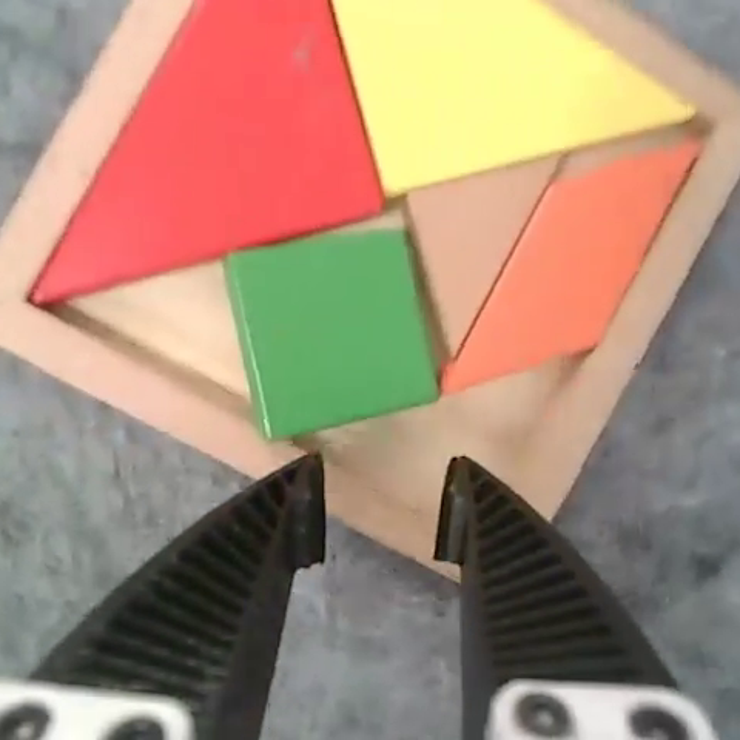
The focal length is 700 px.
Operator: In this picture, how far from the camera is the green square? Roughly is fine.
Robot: 0.14 m.
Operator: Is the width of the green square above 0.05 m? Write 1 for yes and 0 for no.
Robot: 0
